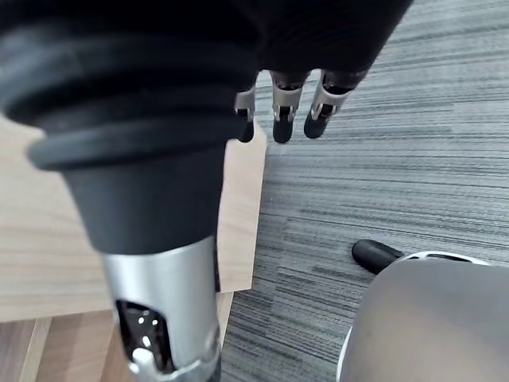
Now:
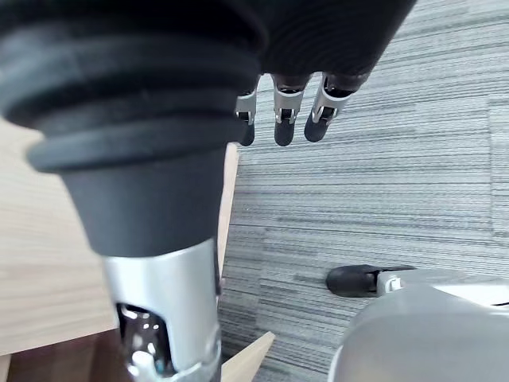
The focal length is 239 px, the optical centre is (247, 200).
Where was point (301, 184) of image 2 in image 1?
[327, 177]
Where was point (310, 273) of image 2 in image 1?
[329, 265]
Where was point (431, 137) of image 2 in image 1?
[467, 138]
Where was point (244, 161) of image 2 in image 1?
[272, 152]
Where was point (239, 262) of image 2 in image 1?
[259, 249]
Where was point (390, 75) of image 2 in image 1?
[429, 73]
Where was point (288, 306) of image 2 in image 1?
[304, 296]
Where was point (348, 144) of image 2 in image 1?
[380, 140]
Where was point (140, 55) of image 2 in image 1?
on the gripper
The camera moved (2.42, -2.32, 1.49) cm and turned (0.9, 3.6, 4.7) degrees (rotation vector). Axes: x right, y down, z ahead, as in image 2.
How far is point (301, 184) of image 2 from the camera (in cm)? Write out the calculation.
In image 1: (327, 177)
Lens distortion: small
With the camera's turn undone = (327, 177) rotated by (-0.9, -3.6, -4.7) degrees = (309, 175)
Disparity in y = 175 - 184 = -9 px, too small to triangulate
Depth by eye ≈ 63.7 cm
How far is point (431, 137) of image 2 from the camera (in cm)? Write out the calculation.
In image 1: (467, 138)
Lens distortion: small
With the camera's turn undone = (467, 138) rotated by (-0.9, -3.6, -4.7) degrees = (435, 129)
Disparity in y = 129 - 137 = -8 px, too small to triangulate
Depth by eye ≈ 53.2 cm
